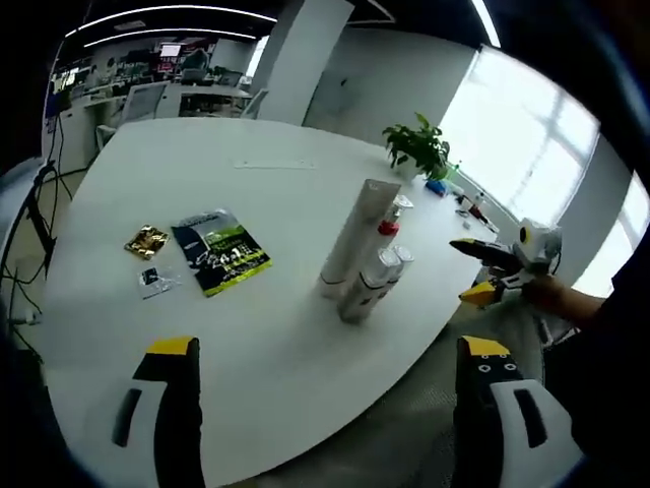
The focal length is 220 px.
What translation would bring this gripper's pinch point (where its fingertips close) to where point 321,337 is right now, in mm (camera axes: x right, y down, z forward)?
(-8, 72, 139)

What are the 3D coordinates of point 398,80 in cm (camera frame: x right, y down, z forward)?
(97.2, -227.7, 225.8)

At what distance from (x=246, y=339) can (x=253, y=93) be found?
3338 millimetres

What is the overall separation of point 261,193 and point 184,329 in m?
0.336

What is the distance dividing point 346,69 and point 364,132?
1.314m

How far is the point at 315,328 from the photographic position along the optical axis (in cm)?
26.9

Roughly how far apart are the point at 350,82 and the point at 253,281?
12.156ft

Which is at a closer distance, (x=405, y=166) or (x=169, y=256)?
(x=169, y=256)

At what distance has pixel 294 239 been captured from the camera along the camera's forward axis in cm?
38.5

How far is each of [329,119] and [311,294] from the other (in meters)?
3.714

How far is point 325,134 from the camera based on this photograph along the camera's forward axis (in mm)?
1182

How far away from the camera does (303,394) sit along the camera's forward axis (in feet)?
0.645

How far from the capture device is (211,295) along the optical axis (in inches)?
9.59

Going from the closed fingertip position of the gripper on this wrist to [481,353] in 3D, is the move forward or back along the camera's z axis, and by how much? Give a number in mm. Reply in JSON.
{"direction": "back", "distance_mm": 47}

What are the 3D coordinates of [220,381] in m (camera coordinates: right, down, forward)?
(-0.115, 0.147, 0.173)

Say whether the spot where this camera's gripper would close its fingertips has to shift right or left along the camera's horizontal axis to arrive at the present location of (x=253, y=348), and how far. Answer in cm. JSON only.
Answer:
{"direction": "left", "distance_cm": 8.6}

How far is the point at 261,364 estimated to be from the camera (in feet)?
0.681

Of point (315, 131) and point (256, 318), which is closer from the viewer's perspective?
point (256, 318)

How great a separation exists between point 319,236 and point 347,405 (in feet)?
0.988

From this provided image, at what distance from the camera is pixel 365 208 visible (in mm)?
220

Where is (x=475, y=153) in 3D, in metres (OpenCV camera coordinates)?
(1.675, -1.035, 1.877)

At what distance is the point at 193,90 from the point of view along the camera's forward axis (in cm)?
152.0

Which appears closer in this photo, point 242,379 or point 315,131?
point 242,379

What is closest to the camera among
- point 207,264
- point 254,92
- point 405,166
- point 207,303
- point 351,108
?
point 207,303

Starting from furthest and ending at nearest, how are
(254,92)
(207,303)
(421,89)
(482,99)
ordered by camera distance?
1. (254,92)
2. (421,89)
3. (482,99)
4. (207,303)

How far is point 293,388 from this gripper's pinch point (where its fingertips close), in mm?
140

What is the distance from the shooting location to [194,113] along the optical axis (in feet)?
9.334
